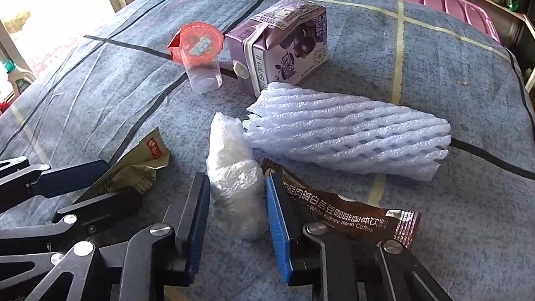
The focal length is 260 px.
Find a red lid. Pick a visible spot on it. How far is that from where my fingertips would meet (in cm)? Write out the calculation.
Where the fingertips would meet: at (237, 188), depth: about 12.9 cm
Red lid: at (200, 40), depth: about 19.7 cm
Ahead = object depth - fingertip depth = 19.7 - 12.9 = 6.8 cm
Right of the fingertips: about -2.9 cm
Down from the fingertips: about -9.9 cm
Straight-line distance = sqrt(ahead^2 + right^2 + down^2) = sqrt(6.8^2 + (-2.9)^2 + (-9.9)^2) = 12.4 cm
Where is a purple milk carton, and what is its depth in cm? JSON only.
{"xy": [279, 44], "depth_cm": 15.2}
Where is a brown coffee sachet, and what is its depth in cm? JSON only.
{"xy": [364, 222], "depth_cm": 10.7}
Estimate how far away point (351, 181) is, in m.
0.128
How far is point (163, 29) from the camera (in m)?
0.290
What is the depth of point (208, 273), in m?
0.113
